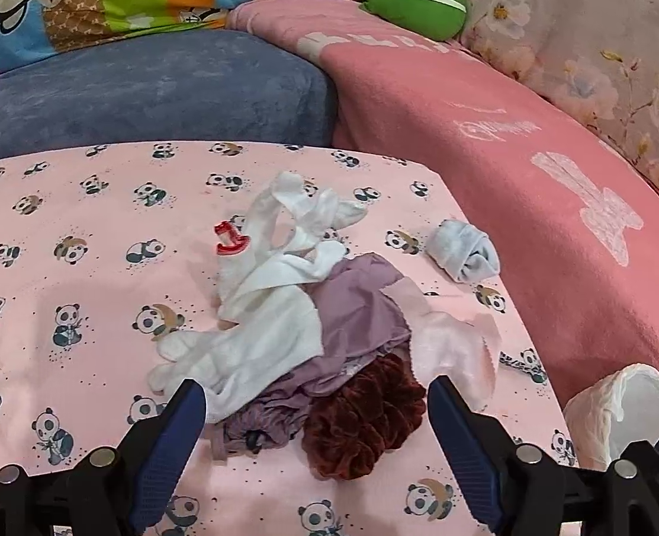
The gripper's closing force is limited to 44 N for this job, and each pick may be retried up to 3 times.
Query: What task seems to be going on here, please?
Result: Picking up or sorting fabric items
Query: What's the distance to the spot at <356, 290> from the camera position in millimeters? Tell me briefly.
Result: Somewhere near 219 mm.
Query: camera to the panda-print table at <13, 313> distance pls
Measure in millimeters. Tell me briefly.
Result: The camera is 199 mm from the panda-print table at <13, 313>.
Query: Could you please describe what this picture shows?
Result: A gripper's two fingers reach toward a small pile of white, purple, pink and brownish-red fabric items on a pink surface, with a blue cushioned seat and a pink-covered one behind it.
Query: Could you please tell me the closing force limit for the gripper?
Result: The gripper's closing force is limited to 44 N.
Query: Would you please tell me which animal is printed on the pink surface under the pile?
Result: Pandas
